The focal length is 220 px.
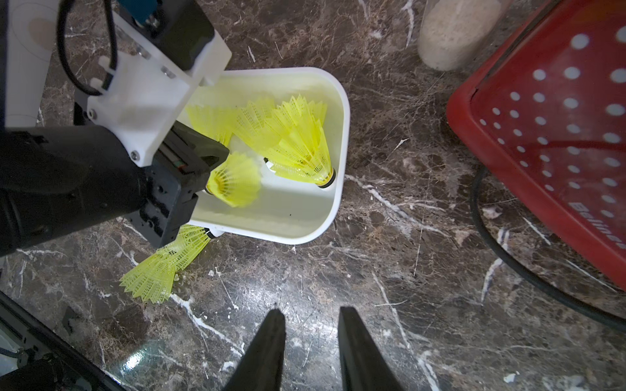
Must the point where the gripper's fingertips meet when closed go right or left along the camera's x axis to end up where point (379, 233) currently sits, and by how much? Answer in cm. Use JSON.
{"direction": "right", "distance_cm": 7.6}

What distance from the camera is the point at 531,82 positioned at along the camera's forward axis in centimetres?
12.7

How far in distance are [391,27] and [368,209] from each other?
0.20 m

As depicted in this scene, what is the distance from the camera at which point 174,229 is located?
163mm

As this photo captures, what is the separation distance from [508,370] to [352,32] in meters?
0.38

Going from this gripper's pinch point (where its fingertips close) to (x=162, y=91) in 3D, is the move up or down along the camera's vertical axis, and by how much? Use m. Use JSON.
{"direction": "up", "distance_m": 0.107}

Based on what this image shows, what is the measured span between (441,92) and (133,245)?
484mm

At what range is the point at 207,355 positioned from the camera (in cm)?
30.6

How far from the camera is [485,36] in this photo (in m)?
0.20

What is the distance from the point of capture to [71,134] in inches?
4.72

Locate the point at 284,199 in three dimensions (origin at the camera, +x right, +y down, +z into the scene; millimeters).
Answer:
(-36, 7, 283)

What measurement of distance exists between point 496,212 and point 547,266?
60mm

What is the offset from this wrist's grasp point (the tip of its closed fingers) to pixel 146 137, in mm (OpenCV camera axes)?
(-100, -82, 37)

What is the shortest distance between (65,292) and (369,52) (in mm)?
626

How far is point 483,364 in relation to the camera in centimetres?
21.6

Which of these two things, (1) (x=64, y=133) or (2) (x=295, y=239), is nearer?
(1) (x=64, y=133)

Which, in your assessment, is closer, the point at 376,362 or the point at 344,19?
the point at 376,362

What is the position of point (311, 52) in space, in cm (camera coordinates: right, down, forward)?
(0.0, -17.2, 28.6)

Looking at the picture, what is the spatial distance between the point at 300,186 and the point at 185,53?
0.18 meters

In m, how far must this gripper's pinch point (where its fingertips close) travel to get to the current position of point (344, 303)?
0.18

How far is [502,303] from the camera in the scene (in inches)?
8.44

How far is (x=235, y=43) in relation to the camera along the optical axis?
1.052 feet

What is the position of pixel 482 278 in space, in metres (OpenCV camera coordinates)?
(0.172, 0.080, 0.221)

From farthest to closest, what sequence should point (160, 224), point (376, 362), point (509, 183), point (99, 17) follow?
point (99, 17), point (509, 183), point (160, 224), point (376, 362)

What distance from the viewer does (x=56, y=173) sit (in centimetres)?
10.8

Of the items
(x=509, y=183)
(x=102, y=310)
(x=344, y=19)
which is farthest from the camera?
(x=102, y=310)

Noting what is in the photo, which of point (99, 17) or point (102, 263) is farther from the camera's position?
point (99, 17)
